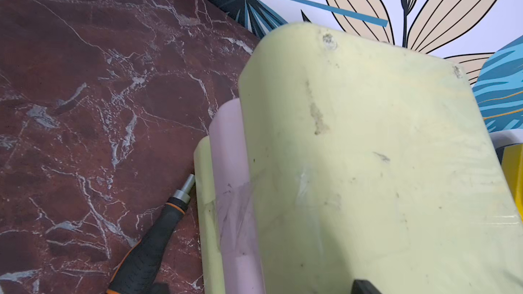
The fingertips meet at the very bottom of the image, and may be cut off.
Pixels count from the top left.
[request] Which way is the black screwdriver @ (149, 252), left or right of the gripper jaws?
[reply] Left
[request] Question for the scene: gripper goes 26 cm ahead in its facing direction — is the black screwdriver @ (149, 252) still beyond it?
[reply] No
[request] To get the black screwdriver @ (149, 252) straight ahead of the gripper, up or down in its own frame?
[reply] Down
